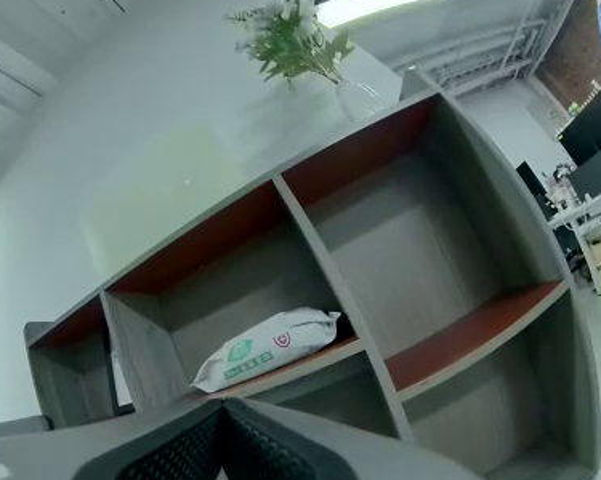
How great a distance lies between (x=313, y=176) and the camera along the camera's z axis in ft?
1.114

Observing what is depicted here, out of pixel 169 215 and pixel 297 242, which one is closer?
pixel 297 242

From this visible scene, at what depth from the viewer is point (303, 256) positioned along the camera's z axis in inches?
15.55

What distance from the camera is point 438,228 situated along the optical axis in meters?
0.385

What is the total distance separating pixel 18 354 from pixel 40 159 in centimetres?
82.6

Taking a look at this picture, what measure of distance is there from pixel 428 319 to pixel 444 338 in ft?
0.156

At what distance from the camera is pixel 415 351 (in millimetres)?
315

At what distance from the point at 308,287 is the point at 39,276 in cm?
83.2

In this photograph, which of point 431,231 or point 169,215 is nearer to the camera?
point 431,231

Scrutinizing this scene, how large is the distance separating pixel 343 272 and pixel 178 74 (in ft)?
2.277

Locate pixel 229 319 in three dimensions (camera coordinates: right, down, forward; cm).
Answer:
(-11.5, 13.4, 37.9)

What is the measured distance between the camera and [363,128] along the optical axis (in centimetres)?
29.7

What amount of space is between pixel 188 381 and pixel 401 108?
53.1cm

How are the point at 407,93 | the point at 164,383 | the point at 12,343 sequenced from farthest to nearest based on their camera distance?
1. the point at 12,343
2. the point at 407,93
3. the point at 164,383

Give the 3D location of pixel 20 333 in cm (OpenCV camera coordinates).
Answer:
(-94.6, 29.6, 42.5)

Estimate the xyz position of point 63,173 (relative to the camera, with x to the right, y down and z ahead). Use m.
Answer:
(-0.779, -0.272, 0.570)

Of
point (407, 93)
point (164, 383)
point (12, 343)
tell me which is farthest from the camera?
point (12, 343)

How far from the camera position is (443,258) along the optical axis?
373mm

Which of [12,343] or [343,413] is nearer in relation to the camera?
[343,413]

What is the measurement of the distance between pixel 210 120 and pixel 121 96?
0.443 metres

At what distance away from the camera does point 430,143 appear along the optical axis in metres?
0.378

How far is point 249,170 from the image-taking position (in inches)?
17.79

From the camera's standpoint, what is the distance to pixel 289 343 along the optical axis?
257mm
